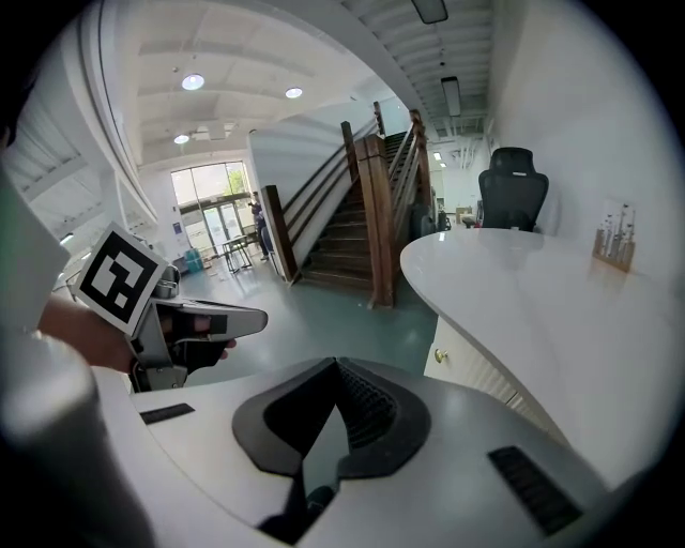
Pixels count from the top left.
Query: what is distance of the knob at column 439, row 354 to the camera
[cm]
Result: 25.3 centimeters
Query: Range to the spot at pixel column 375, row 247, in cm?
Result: 118.9 centimeters
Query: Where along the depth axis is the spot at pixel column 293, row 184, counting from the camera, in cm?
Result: 205.5 centimeters
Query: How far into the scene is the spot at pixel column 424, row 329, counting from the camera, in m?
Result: 1.044 meters
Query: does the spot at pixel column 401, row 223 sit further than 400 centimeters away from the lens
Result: no
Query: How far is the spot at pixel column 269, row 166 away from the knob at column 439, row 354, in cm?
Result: 240.6 centimeters
